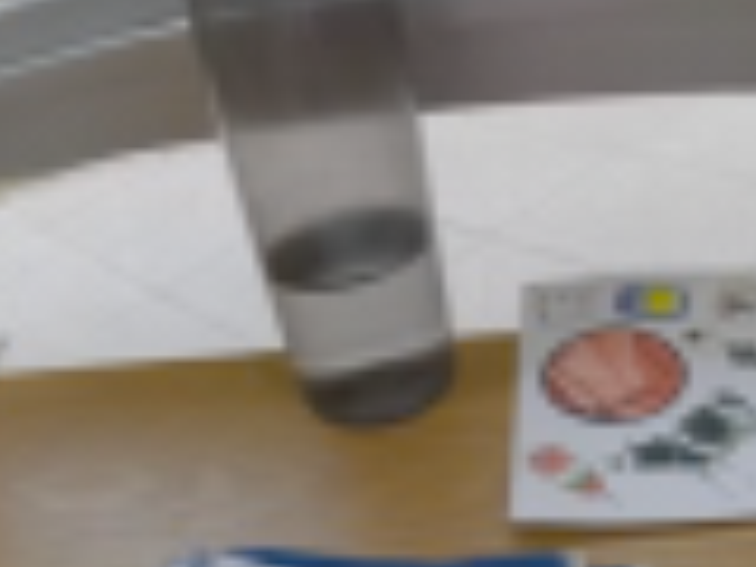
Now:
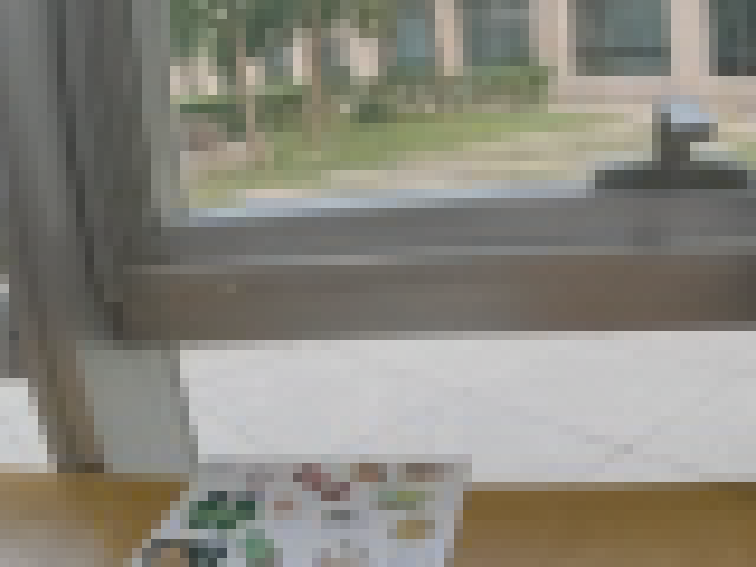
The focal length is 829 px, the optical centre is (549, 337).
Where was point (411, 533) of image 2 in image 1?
out of view
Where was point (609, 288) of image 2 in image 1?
[116, 98]
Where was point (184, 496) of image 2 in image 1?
out of view
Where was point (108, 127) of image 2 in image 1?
out of view
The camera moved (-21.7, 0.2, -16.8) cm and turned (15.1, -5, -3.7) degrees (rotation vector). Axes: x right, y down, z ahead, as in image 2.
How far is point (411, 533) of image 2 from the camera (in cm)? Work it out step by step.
In image 1: out of view, so can't triangulate
Depth ≈ 49.5 cm
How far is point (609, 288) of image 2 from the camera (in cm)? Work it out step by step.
In image 1: (116, 98)
Lens distortion: too large to triangulate
Depth ≈ 56.2 cm
